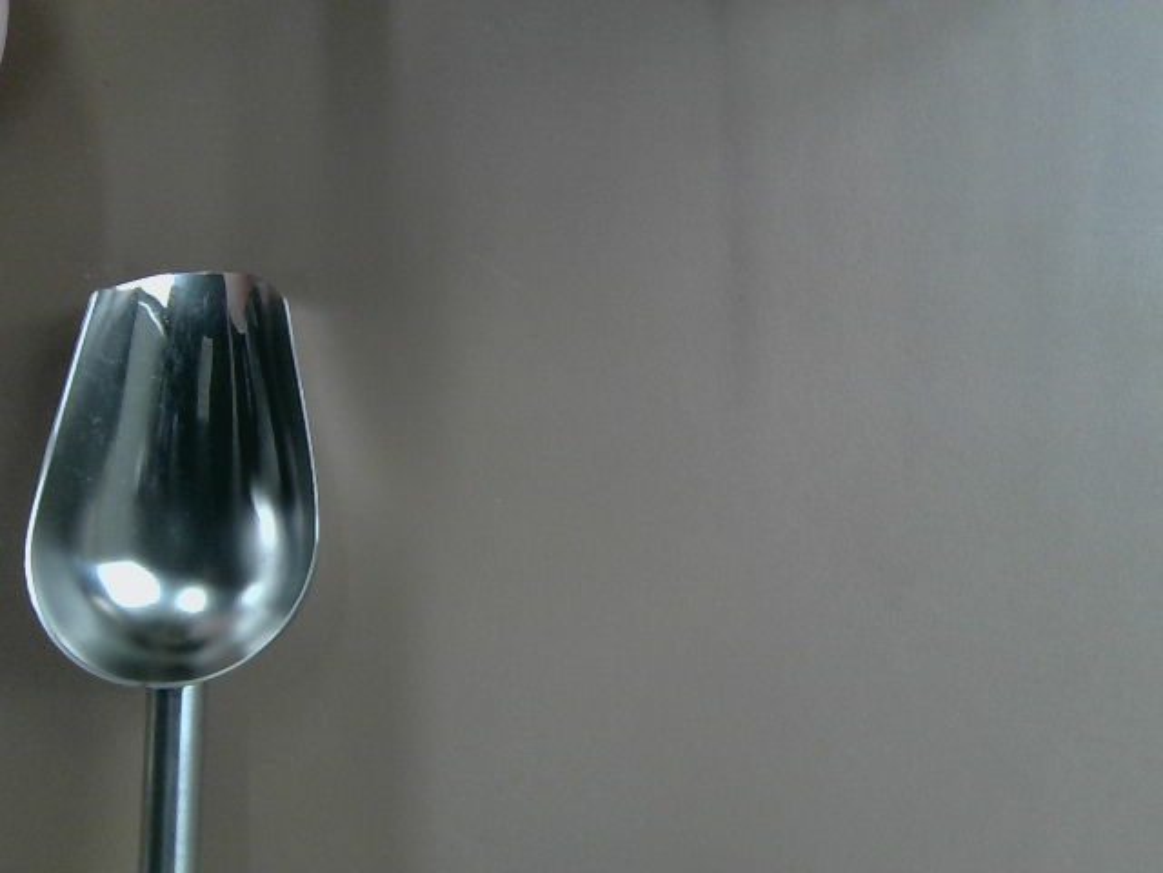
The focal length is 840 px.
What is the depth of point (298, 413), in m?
0.31
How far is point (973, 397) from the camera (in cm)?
34.0
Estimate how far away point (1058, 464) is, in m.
0.34
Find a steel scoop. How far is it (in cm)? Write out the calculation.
Pixel: (173, 482)
Endpoints: (28, 532), (301, 601)
Size in pixels = √((301 - 28)² + (601 - 532)²) = 282 px
Real size ≈ 9.6 cm
Distance = focal length · real size / size in pixels = 840 · 9.6 / 282 = 28.6 cm
